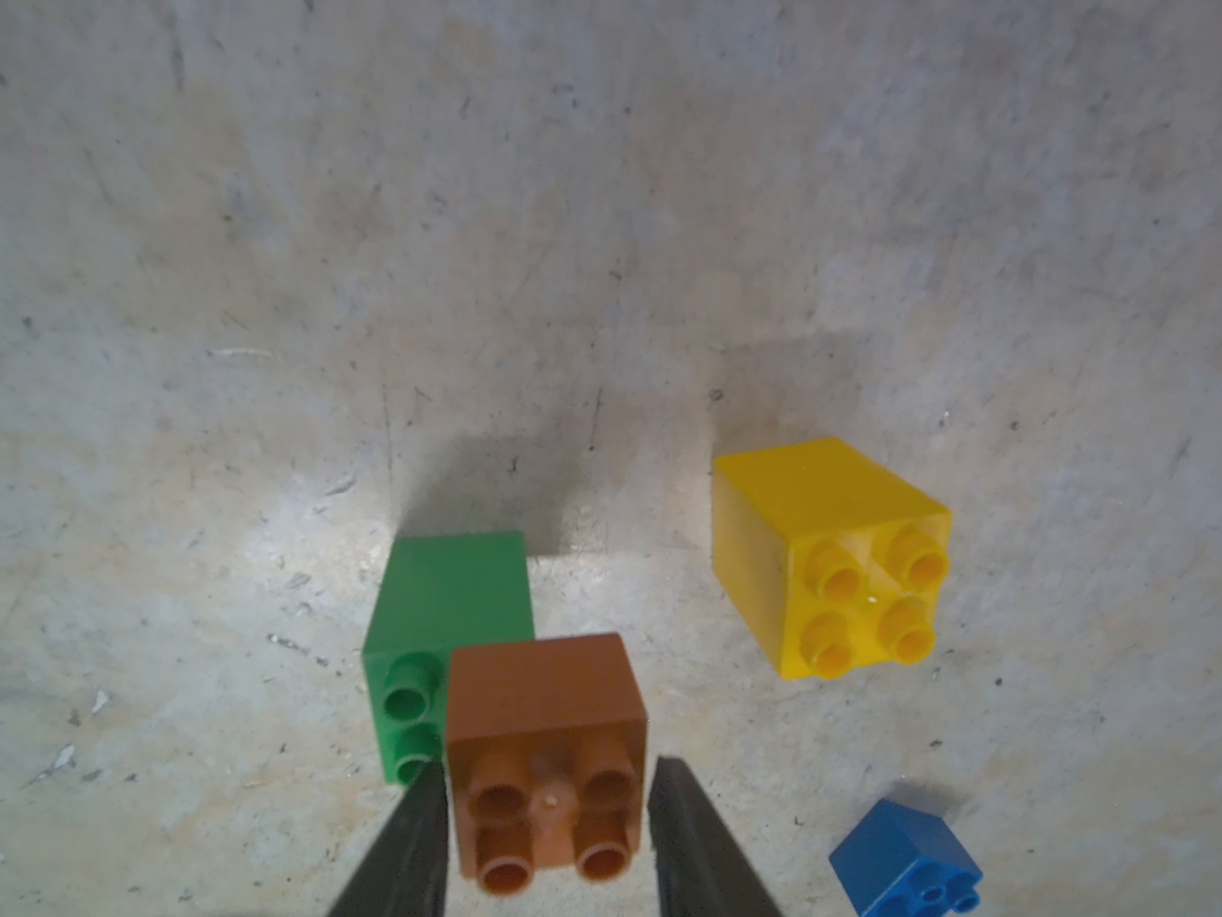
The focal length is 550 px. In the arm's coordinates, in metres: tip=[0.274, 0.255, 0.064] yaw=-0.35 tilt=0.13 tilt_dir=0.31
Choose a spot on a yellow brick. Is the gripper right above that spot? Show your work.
Yellow brick: at (802, 533)
Going straight down, the gripper lands at: (562, 772)
Gap right in the image ≈ 0.046 m
Gap up in the image ≈ 0.033 m
Image right, in the arm's axes = (cos(yaw), sin(yaw)) = (cos(-0.35), sin(-0.35)) = (0.939, -0.343)
Image up, in the arm's axes = (-sin(yaw), cos(yaw)) = (0.343, 0.939)
Move = gap right × image right + gap up × image up = 0.046 × (0.939, -0.343) + 0.033 × (0.343, 0.939) = (0.055, 0.015) m
Goal = tip + move = (0.274, 0.255) + (0.055, 0.015) = (0.329, 0.270) m
Length of the move = √(0.055² + 0.015²) = 0.057 m
Lined up (within 0.02 m)? 0.057 ≥ 0.02, so no
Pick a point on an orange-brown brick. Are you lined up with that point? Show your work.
Orange-brown brick: at (544, 701)
Going straight down, the gripper lands at: (562, 772)
Gap right in the image ≈ -0.004 m
Gap up in the image ≈ 0.017 m
Image right, in the arm's axes = (cos(yaw), sin(yaw)) = (cos(-0.35), sin(-0.35)) = (0.939, -0.343)
Image up, in the arm's axes = (-sin(yaw), cos(yaw)) = (0.343, 0.939)
Move = gap right × image right + gap up × image up = -0.004 × (0.939, -0.343) + 0.017 × (0.343, 0.939) = (0.002, 0.017) m
Goal = tip + move = (0.274, 0.255) + (0.002, 0.017) = (0.276, 0.272) m
Length of the move = √(0.002² + 0.017²) = 0.017 m
Lined up (within 0.02 m)? 0.017 < 0.02, so yes
